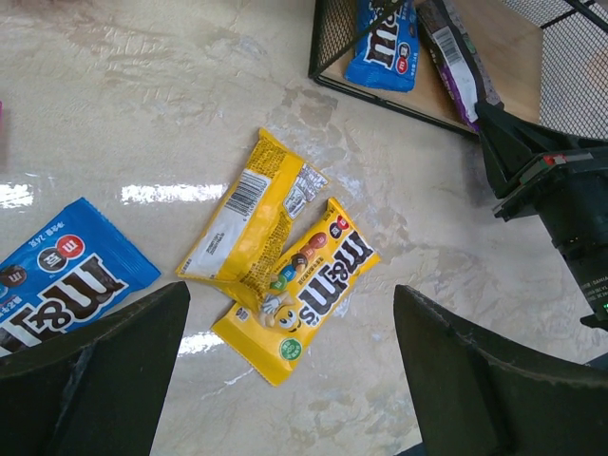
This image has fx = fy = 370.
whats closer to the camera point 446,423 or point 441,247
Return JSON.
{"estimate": "point 446,423"}
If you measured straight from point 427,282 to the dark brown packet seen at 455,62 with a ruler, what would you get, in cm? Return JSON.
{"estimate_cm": 20.1}
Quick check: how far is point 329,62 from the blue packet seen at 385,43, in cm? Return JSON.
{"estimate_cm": 5.8}
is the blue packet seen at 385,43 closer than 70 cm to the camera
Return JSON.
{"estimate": true}
